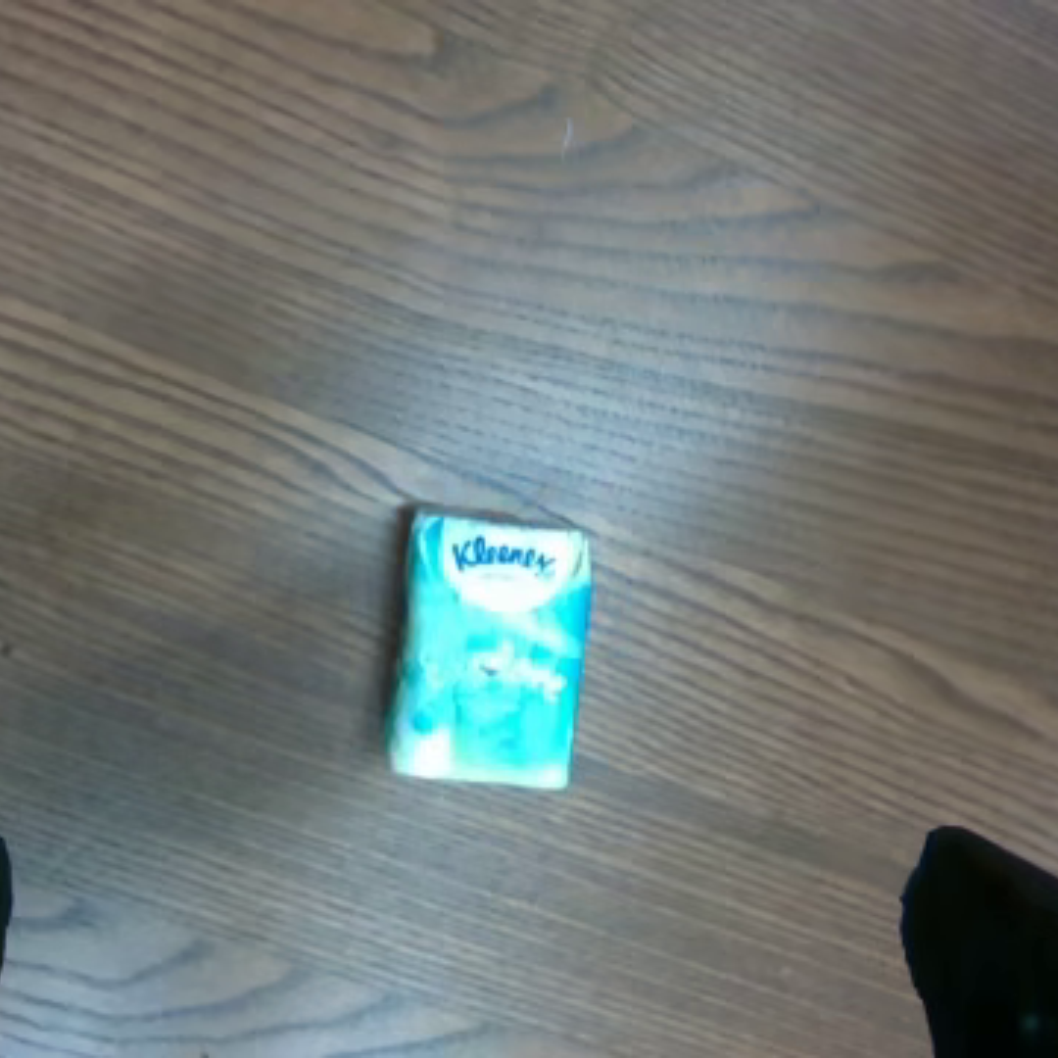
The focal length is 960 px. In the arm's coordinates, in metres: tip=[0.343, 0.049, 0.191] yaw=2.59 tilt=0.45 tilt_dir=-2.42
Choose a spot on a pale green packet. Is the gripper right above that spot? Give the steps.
Pale green packet: pixel (498, 574)
Going straight down, the gripper lands at: (352, 624)
Error right in the image ≈ 0.039 m
Error up in the image ≈ 0.017 m
Image right, in the arm's axes = (cos(yaw), sin(yaw)) = (cos(2.59), sin(2.59)) = (-0.852, 0.524)
Image up, in the arm's axes = (-sin(yaw), cos(yaw)) = (-0.524, -0.852)
Move = error right × image right + error up × image up = 0.039 × (-0.852, 0.524) + 0.017 × (-0.524, -0.852) = (-0.042, 0.006) m
Target = tip + move = (0.343, 0.049) + (-0.042, 0.006) = (0.301, 0.055) m
Distance to move = √((-0.042)² + 0.006²) = 0.042 m
Lined up (within 0.02 m)? 0.042 ≥ 0.02, so no
